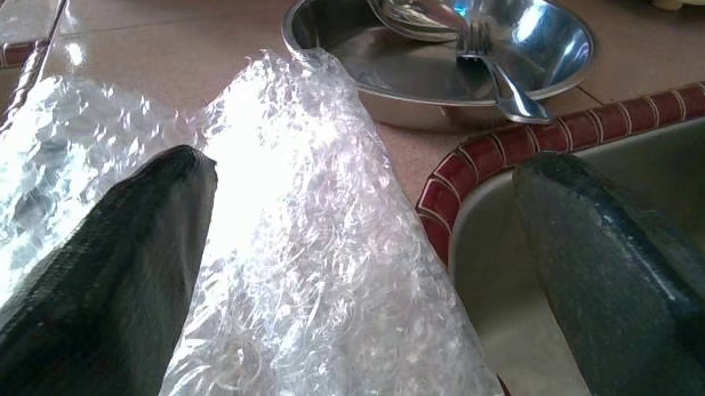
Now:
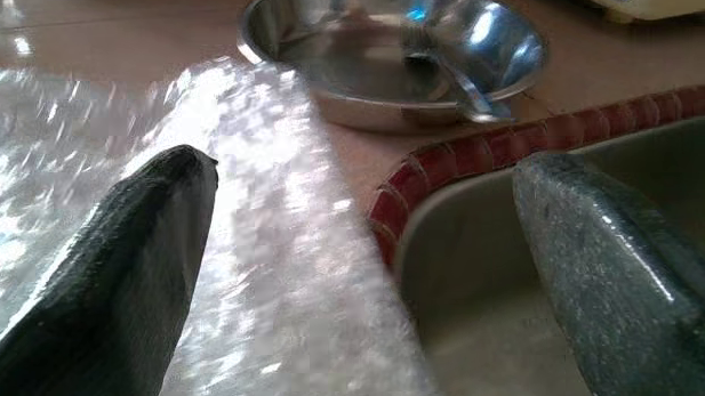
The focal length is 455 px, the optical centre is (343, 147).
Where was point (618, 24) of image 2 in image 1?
[668, 10]
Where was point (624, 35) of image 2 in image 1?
[673, 23]
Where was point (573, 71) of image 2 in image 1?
[620, 60]
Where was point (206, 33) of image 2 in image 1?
[252, 34]
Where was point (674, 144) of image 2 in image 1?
out of view
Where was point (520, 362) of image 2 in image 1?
[569, 355]
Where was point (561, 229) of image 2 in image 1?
on the gripper
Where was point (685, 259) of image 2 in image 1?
on the gripper
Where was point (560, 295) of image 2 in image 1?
on the gripper
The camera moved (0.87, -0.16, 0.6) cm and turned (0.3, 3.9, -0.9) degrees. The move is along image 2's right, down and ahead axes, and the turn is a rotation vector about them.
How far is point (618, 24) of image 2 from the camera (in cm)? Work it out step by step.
Same point in image 1: (668, 10)
Lens distortion: small
With the camera's turn undone = (668, 10) rotated by (-0.3, -3.9, 0.9) degrees = (625, 23)
Disparity in x = 625 - 618 = 7 px, too small to triangulate
Estimated depth ≈ 34.0 cm
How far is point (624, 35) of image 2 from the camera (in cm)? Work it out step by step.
Same point in image 1: (673, 23)
Lens distortion: small
With the camera's turn undone = (673, 23) rotated by (-0.3, -3.9, 0.9) degrees = (629, 36)
Disparity in x = 629 - 624 = 5 px, too small to triangulate
Estimated depth ≈ 32.5 cm
